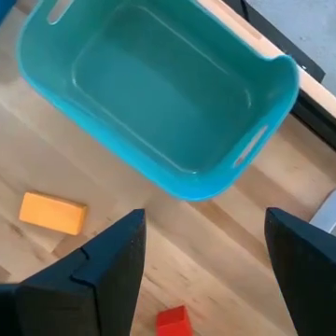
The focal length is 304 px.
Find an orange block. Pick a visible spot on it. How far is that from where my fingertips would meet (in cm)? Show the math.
Where the fingertips would meet: at (208, 220), depth ≈ 10.9 cm
Orange block: at (51, 212), depth ≈ 30.6 cm
Ahead = object depth − fingertip depth = 30.6 − 10.9 = 19.7 cm
Right of the fingertips ≈ -14.0 cm
Down from the fingertips ≈ 2.5 cm
Total distance = √(ahead² + right² + down²) = √(19.7² + (-14.0)² + 2.5²) = 24.3 cm
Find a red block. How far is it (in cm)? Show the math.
Pixel: (173, 320)
Edges: (156, 320), (190, 320)
Apparent size = 190 − 156 = 34 px
True size ≈ 3.5 cm
Distance from the camera = focal length × true size ÷ apparent size = 304 × 3.5 ÷ 34 = 31.3 cm
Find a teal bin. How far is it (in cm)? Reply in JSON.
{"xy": [155, 93], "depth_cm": 31.5}
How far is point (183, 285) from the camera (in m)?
0.33
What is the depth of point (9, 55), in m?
0.32
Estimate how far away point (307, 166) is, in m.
0.32
